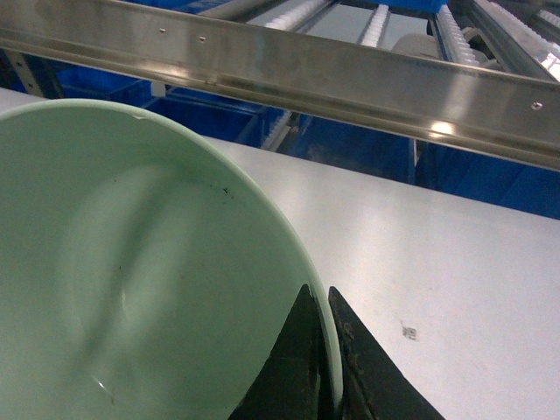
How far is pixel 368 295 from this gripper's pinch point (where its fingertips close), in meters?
0.324

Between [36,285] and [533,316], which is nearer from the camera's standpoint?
[36,285]

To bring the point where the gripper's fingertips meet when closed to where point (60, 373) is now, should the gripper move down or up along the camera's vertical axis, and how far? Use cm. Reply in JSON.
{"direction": "down", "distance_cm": 3.2}

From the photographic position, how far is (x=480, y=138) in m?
0.456

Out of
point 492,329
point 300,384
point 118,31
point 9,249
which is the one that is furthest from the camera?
point 118,31

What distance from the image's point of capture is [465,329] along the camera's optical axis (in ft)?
1.263

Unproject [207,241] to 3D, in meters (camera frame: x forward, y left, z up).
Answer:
(0.117, 0.027, -0.008)

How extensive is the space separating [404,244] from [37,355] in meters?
0.417

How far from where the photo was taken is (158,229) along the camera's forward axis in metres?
0.122

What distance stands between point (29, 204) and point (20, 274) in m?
0.026

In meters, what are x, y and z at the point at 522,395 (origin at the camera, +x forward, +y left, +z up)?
(0.341, -0.231, -0.174)

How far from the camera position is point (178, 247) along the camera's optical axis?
12.1cm

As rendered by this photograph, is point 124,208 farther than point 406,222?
No

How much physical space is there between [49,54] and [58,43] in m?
0.031

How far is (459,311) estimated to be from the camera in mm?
399

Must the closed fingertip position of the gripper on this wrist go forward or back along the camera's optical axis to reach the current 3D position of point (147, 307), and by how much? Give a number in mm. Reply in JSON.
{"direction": "forward", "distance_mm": 26}

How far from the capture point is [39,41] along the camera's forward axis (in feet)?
1.755

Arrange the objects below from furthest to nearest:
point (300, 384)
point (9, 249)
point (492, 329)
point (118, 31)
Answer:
point (118, 31) > point (492, 329) > point (9, 249) > point (300, 384)

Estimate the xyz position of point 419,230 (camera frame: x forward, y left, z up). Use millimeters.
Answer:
(480, -182, -18)

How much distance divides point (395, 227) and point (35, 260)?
1.415 feet

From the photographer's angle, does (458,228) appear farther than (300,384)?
Yes

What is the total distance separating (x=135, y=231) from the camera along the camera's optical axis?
0.405 ft

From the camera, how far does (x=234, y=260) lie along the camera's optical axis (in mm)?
114

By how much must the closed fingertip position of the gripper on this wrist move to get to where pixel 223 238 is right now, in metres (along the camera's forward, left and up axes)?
(0.013, 0.030, 0.016)

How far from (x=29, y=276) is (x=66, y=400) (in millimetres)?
46

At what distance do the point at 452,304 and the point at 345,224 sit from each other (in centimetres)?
16.3

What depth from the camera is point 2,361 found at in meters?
0.119
